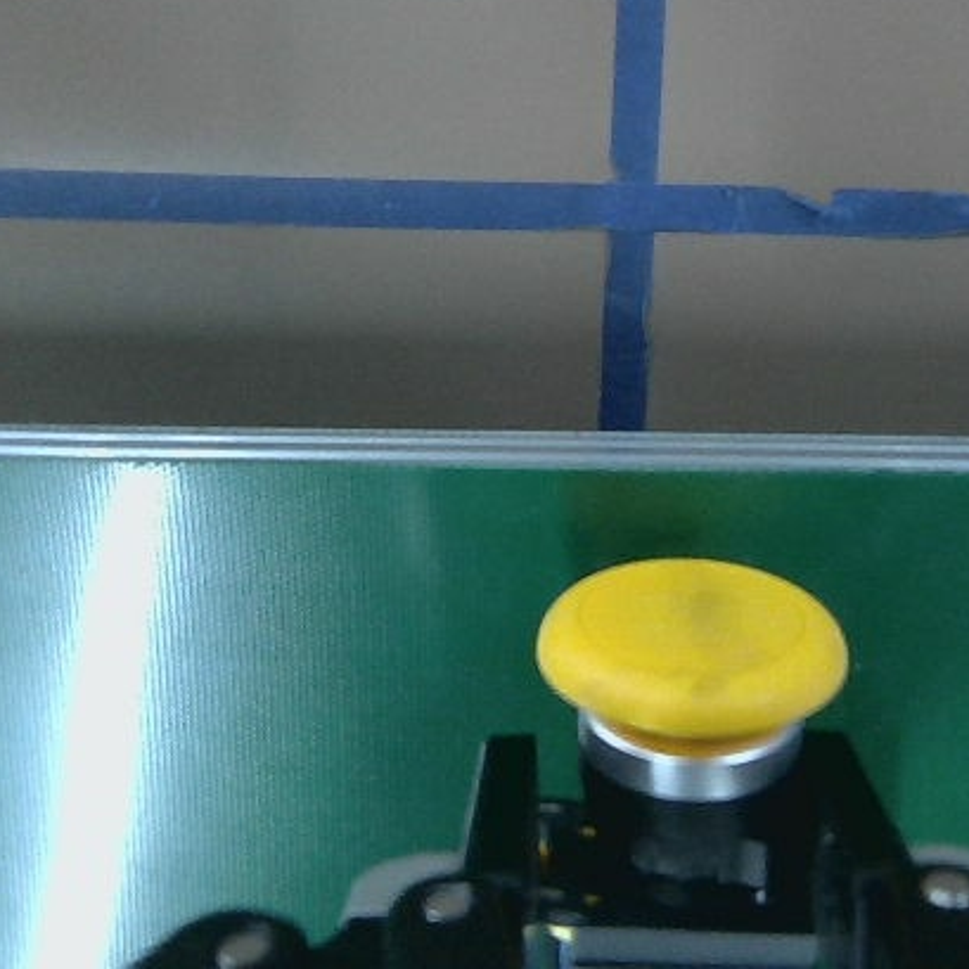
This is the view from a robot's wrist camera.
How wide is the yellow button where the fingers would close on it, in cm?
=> I'd say 4.1 cm.
